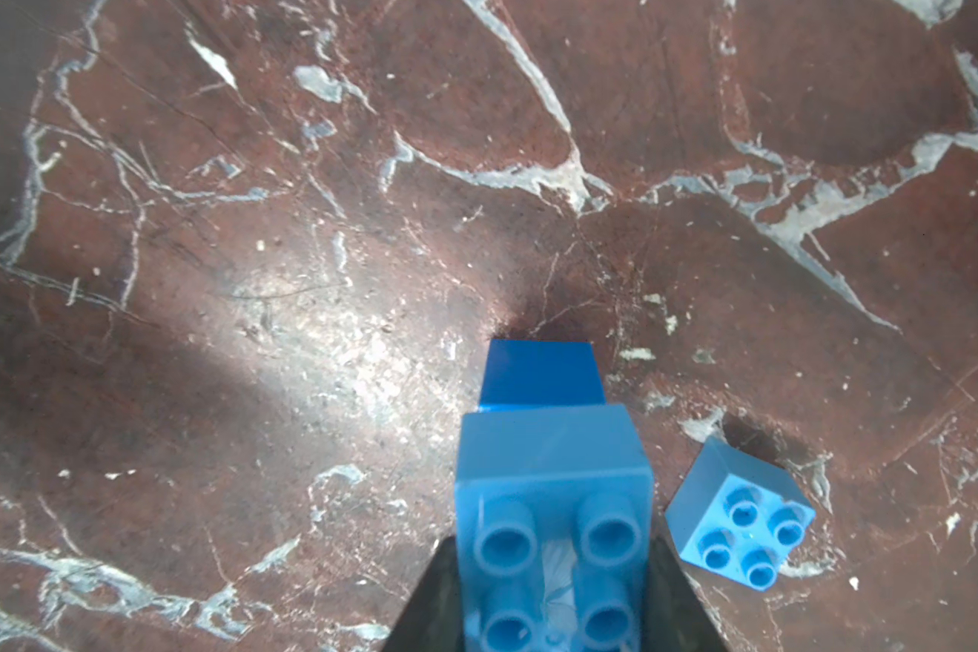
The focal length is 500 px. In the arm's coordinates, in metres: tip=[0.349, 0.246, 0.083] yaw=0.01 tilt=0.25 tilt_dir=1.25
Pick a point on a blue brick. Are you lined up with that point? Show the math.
Blue brick: at (741, 511)
Spot straight below the gripper: (552, 561)
Error right in the image ≈ 0.063 m
Error up in the image ≈ -0.031 m (as if seen from straight overhead; perspective puts the point's pixel above the landing spot)
Image right, in the arm's axes = (cos(yaw), sin(yaw)) = (cos(0.01), sin(0.01)) = (1.000, 0.010)
Image up, in the arm's axes = (-sin(yaw), cos(yaw)) = (-0.010, 1.000)
Move = error right × image right + error up × image up = 0.063 × (1.000, 0.010) + (-0.031) × (-0.010, 1.000) = (0.063, -0.030) m
New position = tip + move = (0.349, 0.246) + (0.063, -0.030) = (0.412, 0.216) m
Distance to move = √(0.063² + (-0.030)²) = 0.070 m
Lined up (within 0.02 m)? 0.070 ≥ 0.02, so no
